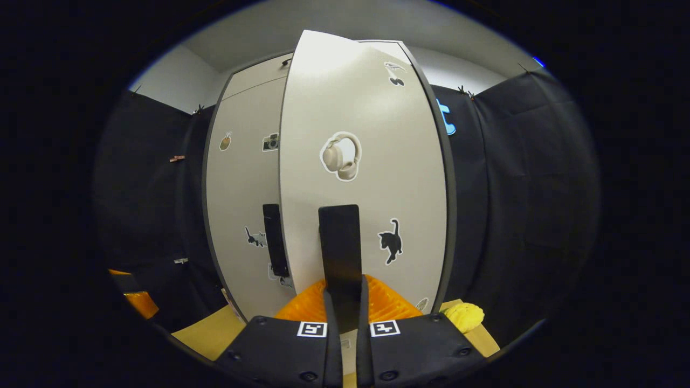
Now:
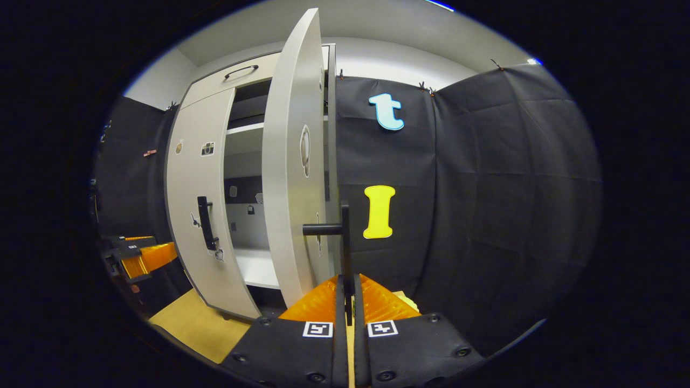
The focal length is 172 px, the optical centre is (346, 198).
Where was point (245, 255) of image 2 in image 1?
hidden
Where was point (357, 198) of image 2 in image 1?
hidden
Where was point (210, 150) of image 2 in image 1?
[276, 143]
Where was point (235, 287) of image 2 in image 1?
hidden
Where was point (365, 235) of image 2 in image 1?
hidden
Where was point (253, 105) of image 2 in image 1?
hidden
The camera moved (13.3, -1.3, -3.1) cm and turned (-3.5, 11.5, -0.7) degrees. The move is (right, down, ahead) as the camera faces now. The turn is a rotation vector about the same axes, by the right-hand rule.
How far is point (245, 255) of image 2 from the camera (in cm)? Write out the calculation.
In image 1: hidden, so can't triangulate
Depth ≈ 56.5 cm
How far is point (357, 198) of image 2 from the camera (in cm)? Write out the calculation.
In image 1: hidden, so can't triangulate
Depth ≈ 91.9 cm
